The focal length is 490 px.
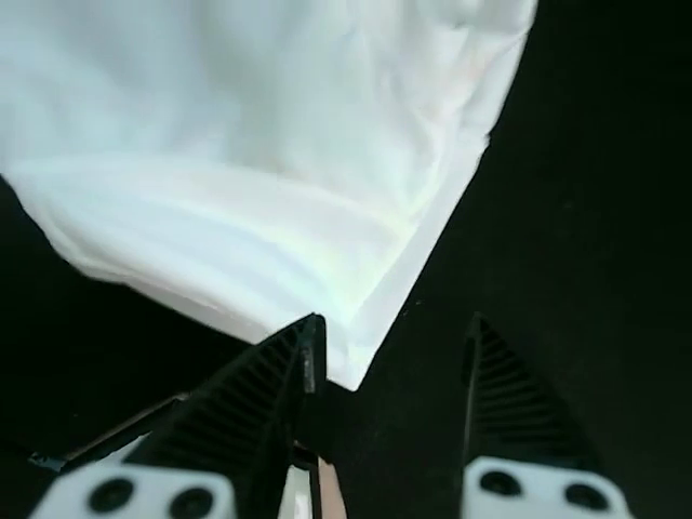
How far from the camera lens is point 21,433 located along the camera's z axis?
0.211 m

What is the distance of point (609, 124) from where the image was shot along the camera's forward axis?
0.188 m

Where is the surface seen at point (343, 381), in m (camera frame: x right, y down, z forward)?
(-0.007, 0.051, 0.205)

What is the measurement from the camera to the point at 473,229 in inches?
7.78

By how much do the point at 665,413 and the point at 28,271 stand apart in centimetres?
28.3

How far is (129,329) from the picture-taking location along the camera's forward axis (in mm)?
201

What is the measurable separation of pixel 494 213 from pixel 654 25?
8.8 centimetres

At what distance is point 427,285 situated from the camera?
0.665 feet

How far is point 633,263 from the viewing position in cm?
20.4

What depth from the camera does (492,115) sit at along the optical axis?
186 mm

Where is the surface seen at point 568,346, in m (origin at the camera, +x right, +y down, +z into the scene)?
(0.091, 0.038, 0.214)

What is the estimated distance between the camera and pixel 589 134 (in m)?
0.188

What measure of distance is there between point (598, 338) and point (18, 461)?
0.259 metres

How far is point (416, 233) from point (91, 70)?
0.437ft

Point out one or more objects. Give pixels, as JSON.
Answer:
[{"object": "white shirt", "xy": [271, 216]}]
